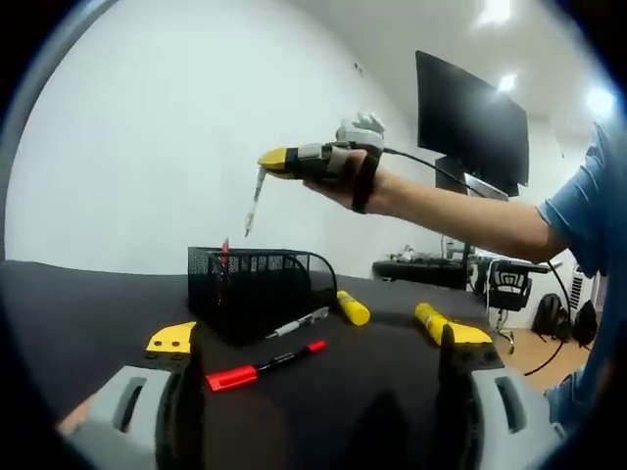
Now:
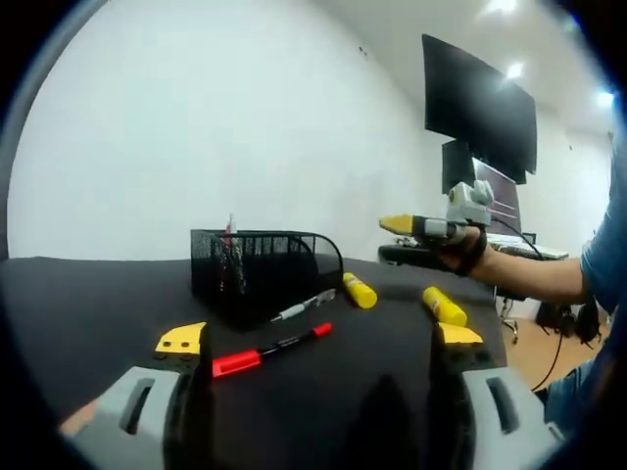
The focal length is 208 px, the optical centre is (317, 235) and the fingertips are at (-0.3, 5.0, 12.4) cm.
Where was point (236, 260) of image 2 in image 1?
[232, 277]
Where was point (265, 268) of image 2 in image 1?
[261, 285]
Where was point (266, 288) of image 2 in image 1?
[262, 304]
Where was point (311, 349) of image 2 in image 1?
[306, 365]
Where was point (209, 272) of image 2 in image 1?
[205, 287]
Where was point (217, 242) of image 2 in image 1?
[214, 260]
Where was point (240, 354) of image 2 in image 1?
[237, 370]
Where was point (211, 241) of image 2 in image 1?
[208, 258]
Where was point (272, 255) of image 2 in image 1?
[267, 272]
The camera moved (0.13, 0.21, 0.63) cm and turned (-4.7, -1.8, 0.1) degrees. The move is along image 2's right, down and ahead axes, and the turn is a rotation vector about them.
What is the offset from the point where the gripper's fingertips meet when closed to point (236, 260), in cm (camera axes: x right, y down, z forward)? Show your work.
Match in image 1: (232, 277)
Lens distortion: small
Without the rotation = (232, 277) rotated by (4.7, 1.8, -0.1) degrees = (241, 259)
Disparity in x = 241 - 236 = 5 px, too small to triangulate
Depth ≈ 28.3 cm
Right of the camera ≈ -11.7 cm
Down from the camera ≈ 3.7 cm
Offset = (right, down, depth) - fingertips = (-11.7, 3.7, 28.3) - (-0.3, 5.0, 12.4) = (-11.4, -1.3, 15.9) cm
Between the fingers? no
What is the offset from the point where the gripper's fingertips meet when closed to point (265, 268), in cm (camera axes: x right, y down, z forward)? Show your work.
Match in image 1: (261, 285)
Lens distortion: small
Without the rotation = (261, 285) rotated by (4.7, 1.8, -0.1) degrees = (269, 267)
Disparity in x = 269 - 265 = 4 px, too small to triangulate
Depth ≈ 31.5 cm
Right of the camera ≈ -8.1 cm
Down from the camera ≈ 5.3 cm
Offset = (right, down, depth) - fingertips = (-8.1, 5.3, 31.5) - (-0.3, 5.0, 12.4) = (-7.8, 0.3, 19.1) cm
Between the fingers? no
